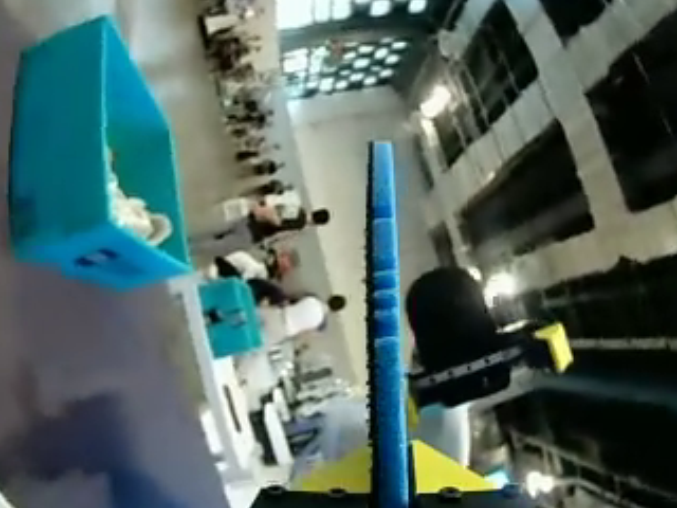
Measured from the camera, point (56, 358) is 0.5 meters away.
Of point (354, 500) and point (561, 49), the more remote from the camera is point (561, 49).
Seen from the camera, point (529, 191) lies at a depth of 6.3 meters.
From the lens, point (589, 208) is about 5.2 meters away.
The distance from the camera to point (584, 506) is 5.2 meters.
